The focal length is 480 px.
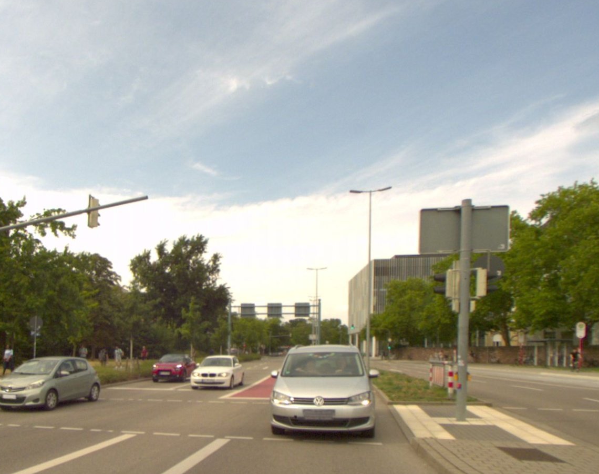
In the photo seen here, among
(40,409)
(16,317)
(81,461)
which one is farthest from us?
(16,317)

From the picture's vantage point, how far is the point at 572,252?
5766cm

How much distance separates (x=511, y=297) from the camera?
61502 millimetres

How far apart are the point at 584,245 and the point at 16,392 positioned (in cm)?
5343

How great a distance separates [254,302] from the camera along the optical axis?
198 ft

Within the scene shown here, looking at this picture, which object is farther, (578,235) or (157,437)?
(578,235)

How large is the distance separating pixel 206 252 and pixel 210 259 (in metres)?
1.27

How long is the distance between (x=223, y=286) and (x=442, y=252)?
61113 millimetres

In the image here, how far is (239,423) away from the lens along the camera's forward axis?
10.4m

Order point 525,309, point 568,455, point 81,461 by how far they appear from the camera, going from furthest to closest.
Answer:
point 525,309 > point 568,455 > point 81,461

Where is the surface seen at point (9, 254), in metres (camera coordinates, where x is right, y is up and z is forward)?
(-18.07, -0.47, 27.24)

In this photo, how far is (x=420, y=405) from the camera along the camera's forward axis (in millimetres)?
13598

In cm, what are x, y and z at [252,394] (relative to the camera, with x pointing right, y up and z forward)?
(-170, -564, 1713)

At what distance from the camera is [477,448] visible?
828cm

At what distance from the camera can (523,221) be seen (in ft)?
205

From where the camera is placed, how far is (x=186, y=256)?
236 feet

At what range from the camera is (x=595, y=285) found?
4956 cm

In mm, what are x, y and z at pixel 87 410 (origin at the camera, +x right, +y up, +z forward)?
(-6071, -4780, 12288)

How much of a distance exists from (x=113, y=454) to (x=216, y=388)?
43.4 feet

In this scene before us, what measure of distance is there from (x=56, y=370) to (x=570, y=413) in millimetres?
14198

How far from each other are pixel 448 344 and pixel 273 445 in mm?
75202

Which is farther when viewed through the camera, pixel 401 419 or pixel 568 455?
pixel 401 419

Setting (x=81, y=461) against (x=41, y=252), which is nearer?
(x=81, y=461)
